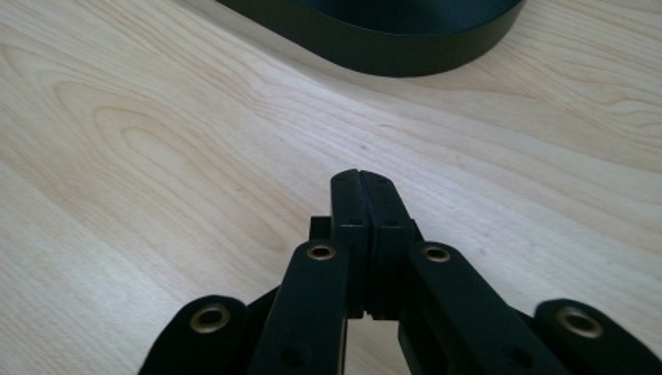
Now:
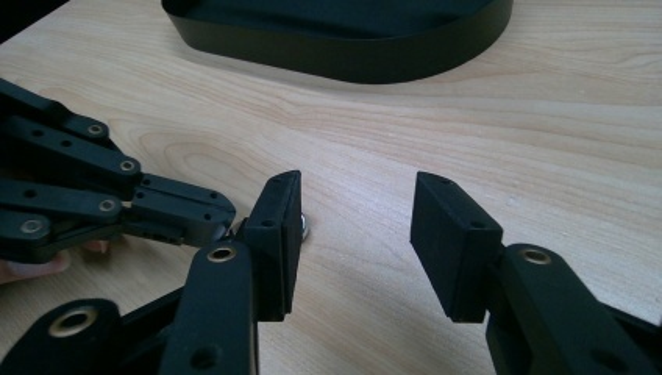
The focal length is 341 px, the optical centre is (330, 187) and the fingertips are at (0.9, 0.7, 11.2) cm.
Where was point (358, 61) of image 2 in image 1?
[347, 46]
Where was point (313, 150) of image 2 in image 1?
[284, 153]
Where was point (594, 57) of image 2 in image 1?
[587, 91]
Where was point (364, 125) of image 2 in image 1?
[344, 129]
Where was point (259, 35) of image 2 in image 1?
out of view
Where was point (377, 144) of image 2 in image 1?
[357, 159]
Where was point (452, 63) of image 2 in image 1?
[448, 66]
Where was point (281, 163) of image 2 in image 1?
[247, 163]
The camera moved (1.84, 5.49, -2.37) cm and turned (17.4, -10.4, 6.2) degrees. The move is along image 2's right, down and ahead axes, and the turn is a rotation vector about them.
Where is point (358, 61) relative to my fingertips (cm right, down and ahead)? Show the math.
Same point in image 1: (347, 46)
Lens distortion: small
Corrected for the turn = (347, 46) rotated by (-17.4, 10.4, -6.2) degrees = (398, 151)
Disparity in y = 151 - 61 = 90 px
Pixels from centre = 151 - 187 = -36 px
Depth = (focal length * move down - pixels from centre * move ahead) / disparity = (341 * 5.49 - (-36) * (-2.37)) / 90 = (1872.09 - 85.32) / 90 = 1786.77 / 90 = 19.9 cm
Right of the camera = (x - centre x) * depth / focal length = (358 - 330) * 19.9 / 341 = 1.6 cm
Down from the camera = (y - centre y) * depth / focal length = (61 - 187) * 19.9 / 341 = -7.4 cm
From the fingertips = (right, down, depth) - fingertips = (1.6, -7.4, 19.9) - (0.9, 0.7, 11.2) = (0.7, -8.1, 8.7) cm
Between the fingers? no
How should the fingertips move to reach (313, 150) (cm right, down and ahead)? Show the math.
Same point in image 1: (284, 153)
Lens distortion: small
Corrected for the turn = (284, 153) rotated by (-17.4, 10.4, -6.2) degrees = (349, 259)
Disparity in y = 259 - 150 = 109 px
Pixels from centre = 259 - 187 = 72 px
Depth = (focal length * move down - pixels from centre * move ahead) / disparity = (341 * 5.49 - 72 * (-2.37)) / 109 = (1872.09 - (-170.64)) / 109 = 2042.73 / 109 = 18.7 cm
Right of the camera = (x - centre x) * depth / focal length = (313 - 330) * 18.7 / 341 = -0.9 cm
Down from the camera = (y - centre y) * depth / focal length = (150 - 187) * 18.7 / 341 = -2.0 cm
From the fingertips = (right, down, depth) - fingertips = (-0.9, -2.0, 18.7) - (0.9, 0.7, 11.2) = (-1.8, -2.7, 7.5) cm
Between the fingers? no
